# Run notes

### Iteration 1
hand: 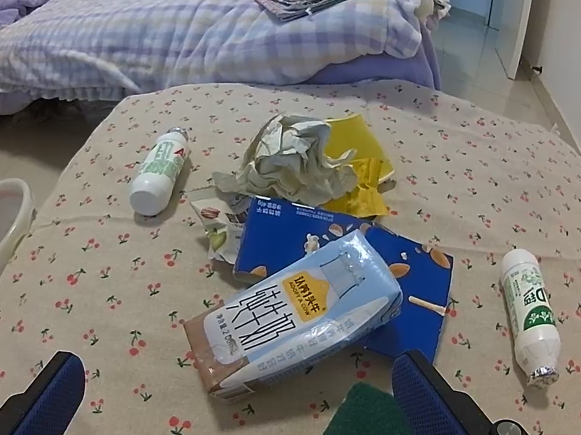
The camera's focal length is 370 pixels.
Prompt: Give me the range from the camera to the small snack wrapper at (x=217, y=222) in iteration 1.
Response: 27.9 centimetres


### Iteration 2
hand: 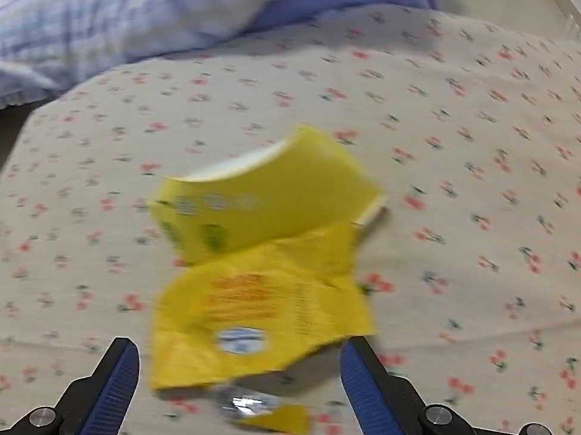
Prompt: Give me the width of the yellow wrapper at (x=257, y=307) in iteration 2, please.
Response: 6.4 centimetres

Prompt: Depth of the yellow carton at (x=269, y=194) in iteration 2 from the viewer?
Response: 17.4 centimetres

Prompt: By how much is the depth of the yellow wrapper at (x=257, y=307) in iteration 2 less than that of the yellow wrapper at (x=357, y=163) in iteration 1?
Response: 11.4 centimetres

